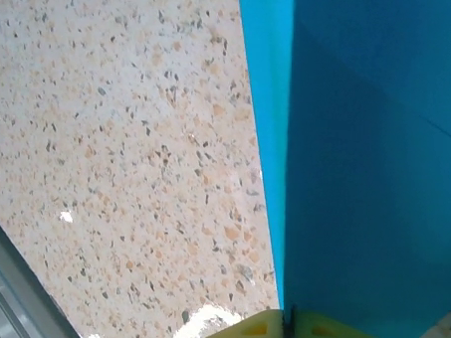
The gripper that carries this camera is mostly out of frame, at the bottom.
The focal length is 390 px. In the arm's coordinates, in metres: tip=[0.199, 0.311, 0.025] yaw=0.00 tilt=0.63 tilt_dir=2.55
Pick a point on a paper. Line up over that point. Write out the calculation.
Paper: at (413, 143)
Going straight down, the gripper lands at: (323, 304)
Error right in the picture ≈ 0.025 m
Error up in the picture ≈ 0.044 m
Picture right, in the arm's axes = (cos(yaw), sin(yaw)) = (cos(0.00), sin(0.00)) = (1.000, 0.000)
Picture up, in the arm's axes = (-sin(yaw), cos(yaw)) = (0.000, 1.000)
Move = error right * picture right + error up * picture up = 0.025 * (1.000, 0.000) + 0.044 * (0.000, 1.000) = (0.025, 0.044) m
New position = tip + move = (0.199, 0.311) + (0.025, 0.044) = (0.224, 0.355) m
Distance to move = sqrt(0.025^2 + 0.044^2) = 0.051 m
Lined up to begin with (within 0.02 m)? 0.051 >= 0.02, so no
